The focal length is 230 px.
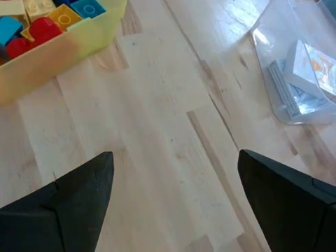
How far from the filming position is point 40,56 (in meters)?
0.206

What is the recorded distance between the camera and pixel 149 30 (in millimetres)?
320

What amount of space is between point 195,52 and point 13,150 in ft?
0.844

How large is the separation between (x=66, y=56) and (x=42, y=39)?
2.8 centimetres

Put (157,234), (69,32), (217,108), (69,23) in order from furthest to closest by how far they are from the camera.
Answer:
(217,108) → (69,23) → (157,234) → (69,32)

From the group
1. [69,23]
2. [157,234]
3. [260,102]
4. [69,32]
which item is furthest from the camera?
[260,102]

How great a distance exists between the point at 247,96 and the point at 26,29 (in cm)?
28.7

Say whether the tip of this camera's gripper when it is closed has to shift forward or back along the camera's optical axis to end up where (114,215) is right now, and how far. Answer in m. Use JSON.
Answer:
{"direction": "forward", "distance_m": 0.119}

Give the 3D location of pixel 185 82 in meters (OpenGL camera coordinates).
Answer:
(0.023, 0.059, -0.308)

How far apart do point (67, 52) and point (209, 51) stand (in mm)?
199

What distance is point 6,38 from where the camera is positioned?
0.725ft

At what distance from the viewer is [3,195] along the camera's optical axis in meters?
0.206

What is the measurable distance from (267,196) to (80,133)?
20.8cm

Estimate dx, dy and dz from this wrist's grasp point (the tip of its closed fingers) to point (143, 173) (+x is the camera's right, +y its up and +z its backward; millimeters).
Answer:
(-34, -34, -141)

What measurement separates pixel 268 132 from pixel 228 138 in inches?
2.57

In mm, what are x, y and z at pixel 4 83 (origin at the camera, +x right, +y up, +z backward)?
(-144, 37, -195)

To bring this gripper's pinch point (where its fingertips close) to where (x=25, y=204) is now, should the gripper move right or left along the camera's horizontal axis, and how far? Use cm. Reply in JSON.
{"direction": "left", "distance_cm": 4.5}

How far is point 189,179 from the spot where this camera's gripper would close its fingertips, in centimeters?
16.2

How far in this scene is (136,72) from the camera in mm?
291

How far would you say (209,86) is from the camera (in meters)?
0.317

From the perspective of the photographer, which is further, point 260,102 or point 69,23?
point 260,102

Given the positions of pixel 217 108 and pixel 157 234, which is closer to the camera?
pixel 157 234

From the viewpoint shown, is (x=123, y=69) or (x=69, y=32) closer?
(x=69, y=32)

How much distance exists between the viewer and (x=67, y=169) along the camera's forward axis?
9.04 inches

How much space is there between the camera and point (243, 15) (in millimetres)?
389

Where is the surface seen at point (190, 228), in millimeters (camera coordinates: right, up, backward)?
(24, -110, -247)

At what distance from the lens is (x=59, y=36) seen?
0.680ft
